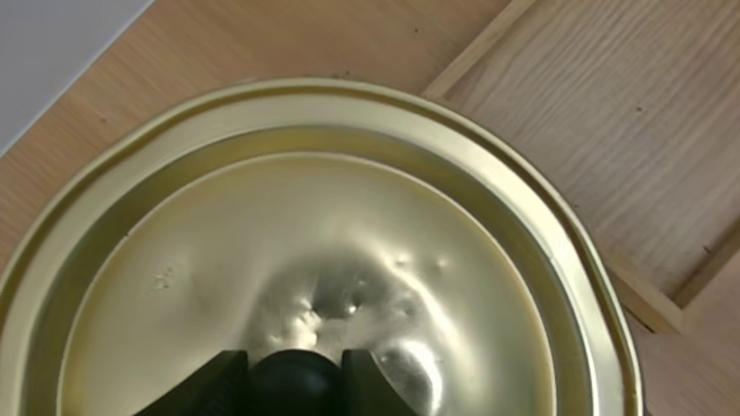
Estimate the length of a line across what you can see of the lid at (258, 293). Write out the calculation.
True size ≈ 17.6 cm
Endpoints: (10, 261), (629, 341)
Apparent size = √((629 − 10)² + (341 − 261)²) = 624 px
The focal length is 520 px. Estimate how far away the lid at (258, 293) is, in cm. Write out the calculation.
Distance = focal length × true size ÷ apparent size = 520 × 17.6 ÷ 624 = 14.7 cm
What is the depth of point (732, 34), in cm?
25.3
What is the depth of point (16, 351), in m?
0.131
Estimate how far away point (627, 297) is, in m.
0.240
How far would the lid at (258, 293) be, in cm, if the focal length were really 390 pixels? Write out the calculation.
Distance = focal length × true size ÷ apparent size = 390 × 17.6 ÷ 624 = 11.0 cm
